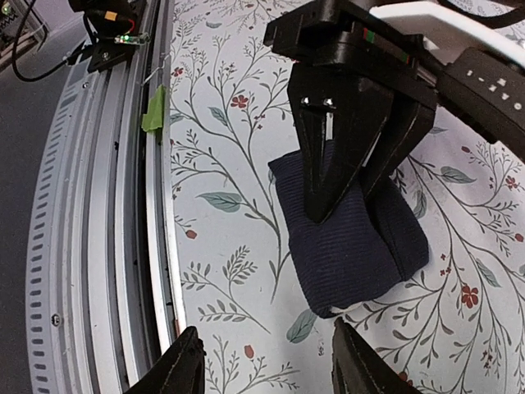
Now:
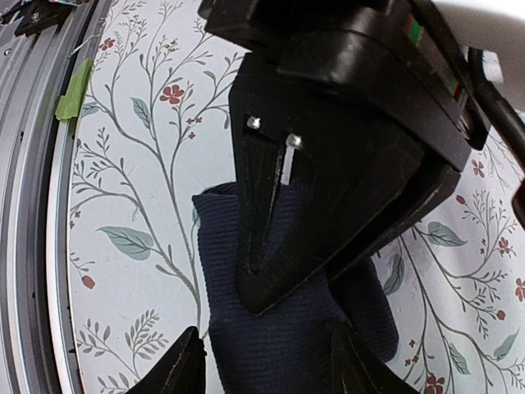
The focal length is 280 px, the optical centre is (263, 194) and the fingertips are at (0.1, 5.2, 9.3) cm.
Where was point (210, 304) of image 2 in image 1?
[288, 226]
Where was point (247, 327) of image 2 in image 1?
[314, 232]
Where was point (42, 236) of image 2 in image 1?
[142, 216]
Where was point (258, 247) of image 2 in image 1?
[317, 178]
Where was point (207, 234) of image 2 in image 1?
[282, 180]
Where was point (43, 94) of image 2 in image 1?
[130, 113]
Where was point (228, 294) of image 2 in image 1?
[300, 215]
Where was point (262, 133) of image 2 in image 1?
[310, 104]
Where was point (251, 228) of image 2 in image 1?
[311, 165]
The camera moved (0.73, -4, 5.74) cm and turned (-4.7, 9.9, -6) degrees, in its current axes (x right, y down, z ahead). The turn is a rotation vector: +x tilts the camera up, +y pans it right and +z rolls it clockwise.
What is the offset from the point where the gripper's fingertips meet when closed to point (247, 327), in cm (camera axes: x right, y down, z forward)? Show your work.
In image 1: (314, 232)
Lens distortion: too large to triangulate
Depth by eye ≈ 9.5 cm
Right of the camera ≈ -0.6 cm
Down from the camera ≈ 4.9 cm
From the fingertips = (right, down, depth) - fingertips = (-0.6, 4.9, 9.5) - (0.1, 5.2, 9.3) = (-0.7, -0.3, 0.2) cm
Would closing now pinch that exact spot? yes
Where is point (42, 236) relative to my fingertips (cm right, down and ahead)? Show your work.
In image 1: (142, 216)
Lens distortion: too large to triangulate
Depth by eye ≈ 14.5 cm
Right of the camera ≈ -14.8 cm
Down from the camera ≈ 2.8 cm
From the fingertips = (right, down, depth) - fingertips = (-14.8, 2.8, 14.5) - (0.1, 5.2, 9.3) = (-14.9, -2.4, 5.2) cm
Would closing now pinch that exact spot? no
